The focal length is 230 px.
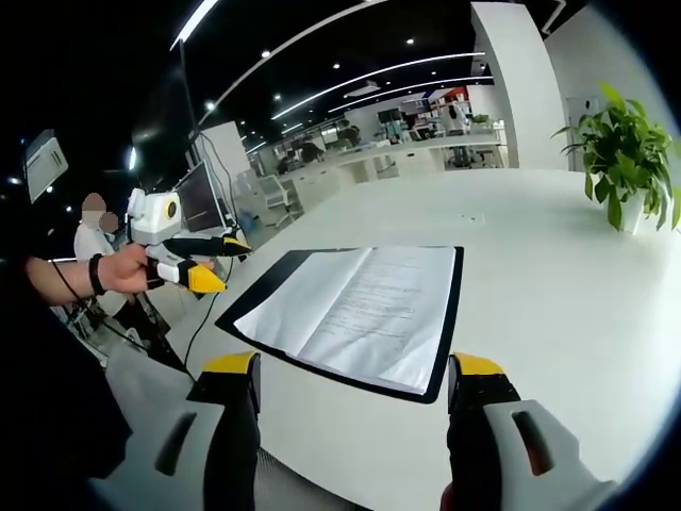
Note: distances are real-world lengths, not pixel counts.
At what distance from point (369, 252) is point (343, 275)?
83mm

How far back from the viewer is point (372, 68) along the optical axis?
3565 mm

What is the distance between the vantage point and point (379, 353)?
10.26 inches

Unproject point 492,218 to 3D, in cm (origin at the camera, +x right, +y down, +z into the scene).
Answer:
(35.6, -10.3, 47.1)

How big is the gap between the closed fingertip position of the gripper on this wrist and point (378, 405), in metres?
0.134

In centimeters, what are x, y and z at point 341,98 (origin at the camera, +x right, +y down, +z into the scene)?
(-20.1, -411.0, 464.1)

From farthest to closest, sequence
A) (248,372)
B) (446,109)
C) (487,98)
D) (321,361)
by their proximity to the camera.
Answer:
1. (487,98)
2. (446,109)
3. (321,361)
4. (248,372)

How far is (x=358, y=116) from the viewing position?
4923 millimetres

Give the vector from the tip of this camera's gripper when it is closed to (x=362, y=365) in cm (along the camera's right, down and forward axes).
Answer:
(1.2, 6.8, 12.9)

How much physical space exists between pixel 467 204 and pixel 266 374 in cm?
64.3

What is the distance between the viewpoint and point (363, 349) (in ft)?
0.901

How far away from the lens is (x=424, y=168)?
7.233 feet

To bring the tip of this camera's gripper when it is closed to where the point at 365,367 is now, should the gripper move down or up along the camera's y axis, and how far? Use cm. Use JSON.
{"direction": "down", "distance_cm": 6.9}

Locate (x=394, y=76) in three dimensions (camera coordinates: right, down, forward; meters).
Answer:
(1.130, -4.593, 4.130)

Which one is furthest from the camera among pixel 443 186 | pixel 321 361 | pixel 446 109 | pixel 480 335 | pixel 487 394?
pixel 446 109

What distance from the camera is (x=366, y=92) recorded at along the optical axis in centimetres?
452.1

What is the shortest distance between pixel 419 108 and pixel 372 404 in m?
5.345

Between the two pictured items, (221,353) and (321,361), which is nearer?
(321,361)

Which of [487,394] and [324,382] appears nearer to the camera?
[487,394]

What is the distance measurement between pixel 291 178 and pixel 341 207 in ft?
8.277

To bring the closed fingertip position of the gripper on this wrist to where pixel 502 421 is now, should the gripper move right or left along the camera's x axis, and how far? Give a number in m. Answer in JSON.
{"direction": "right", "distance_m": 0.055}

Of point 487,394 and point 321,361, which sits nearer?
point 487,394

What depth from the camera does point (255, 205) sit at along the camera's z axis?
142.25 inches

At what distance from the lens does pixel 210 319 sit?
46.7cm

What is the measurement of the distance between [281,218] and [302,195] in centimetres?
67.8

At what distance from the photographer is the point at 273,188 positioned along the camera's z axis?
3.227 metres

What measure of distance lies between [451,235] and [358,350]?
334 millimetres
